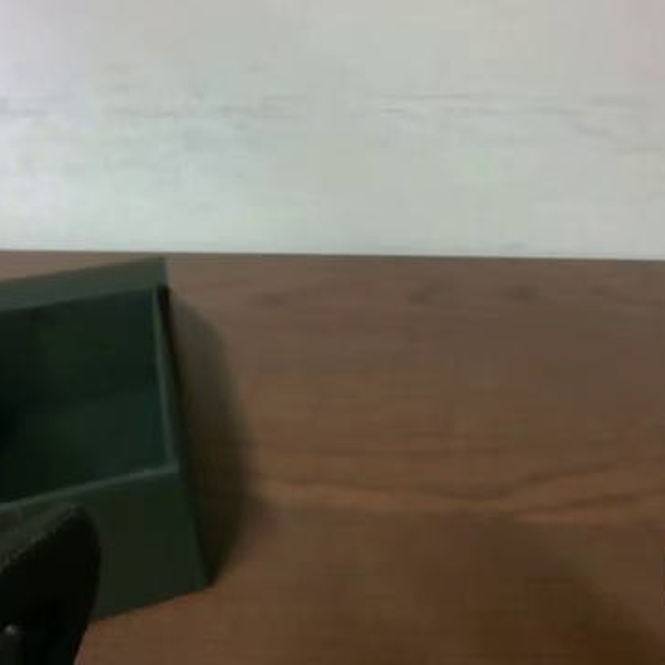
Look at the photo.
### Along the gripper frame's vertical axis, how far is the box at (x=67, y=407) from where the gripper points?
5 inches down.

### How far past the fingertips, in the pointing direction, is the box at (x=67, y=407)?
10 inches.

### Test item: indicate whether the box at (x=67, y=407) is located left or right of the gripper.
Left.

